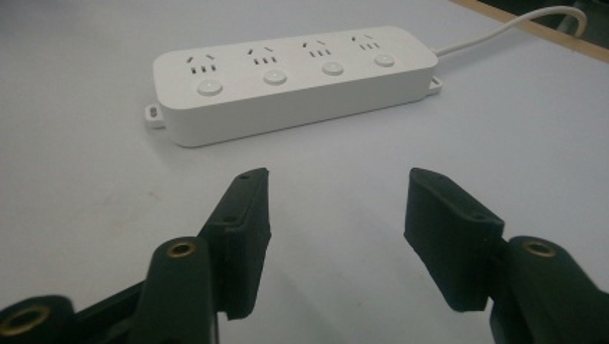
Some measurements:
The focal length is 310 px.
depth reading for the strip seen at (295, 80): 20.4 centimeters
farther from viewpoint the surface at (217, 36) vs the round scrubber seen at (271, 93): not in the image
